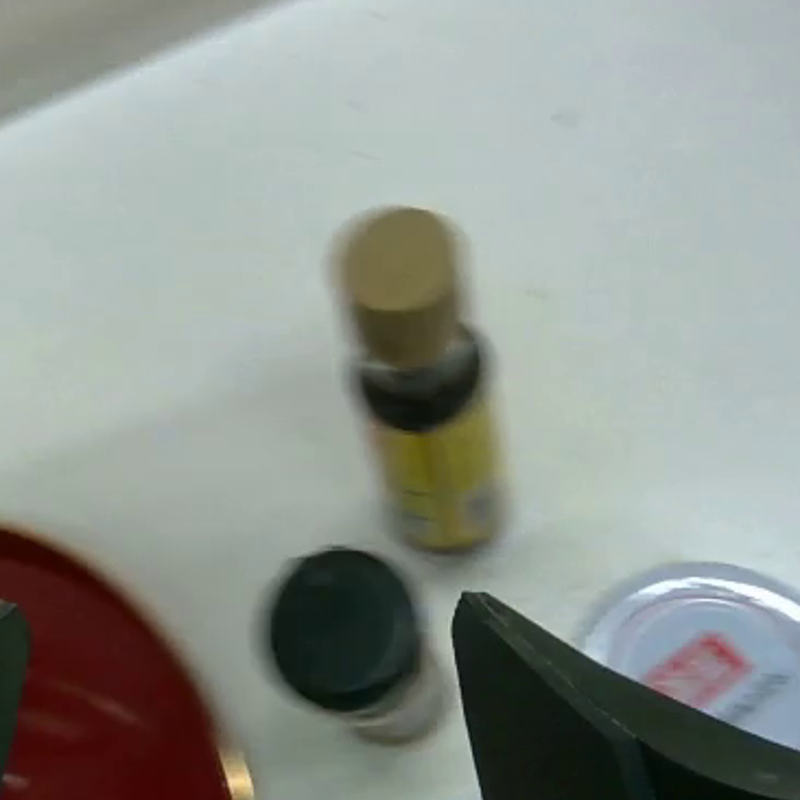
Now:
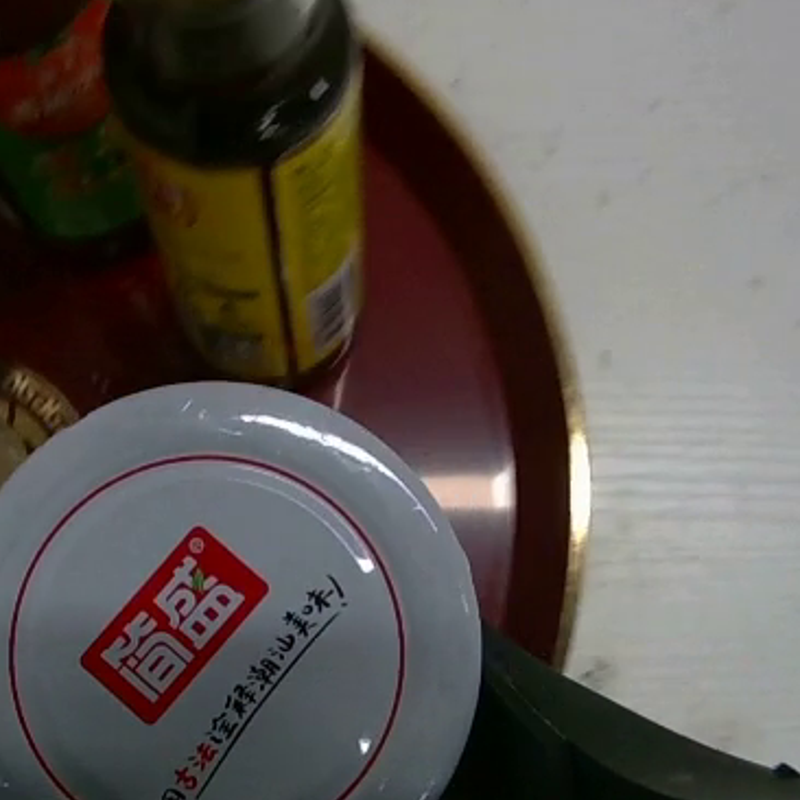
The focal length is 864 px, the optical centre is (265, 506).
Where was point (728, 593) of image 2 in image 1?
out of view
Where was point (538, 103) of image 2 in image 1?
[222, 524]
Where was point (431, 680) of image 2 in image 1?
moved
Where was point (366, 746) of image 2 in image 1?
out of view
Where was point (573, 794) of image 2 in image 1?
on the gripper
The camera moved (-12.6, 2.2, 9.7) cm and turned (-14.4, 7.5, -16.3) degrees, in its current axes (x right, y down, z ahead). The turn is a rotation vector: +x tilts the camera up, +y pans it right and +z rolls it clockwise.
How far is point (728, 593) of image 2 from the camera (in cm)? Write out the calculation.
Match in image 1: out of view, so can't triangulate
Depth by eye ≈ 21.0 cm
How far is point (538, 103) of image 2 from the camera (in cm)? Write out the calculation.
Match in image 1: (222, 524)
Lens distortion: small
Without the rotation = (222, 524) rotated by (14.4, -7.5, 16.3) degrees = (134, 274)
Parallax in x = 134 - 538 = -404 px
Pixels from centre = 134 - 265 = -131 px
Depth = (focal length * move right - pixels from centre * move ahead) / parallax = (864 * (-12.6) - (-131) * 9.7) / (-404) = (-10886.4 - (-1270.7)) / (-404) = -9615.7 / (-404) = 23.8 cm
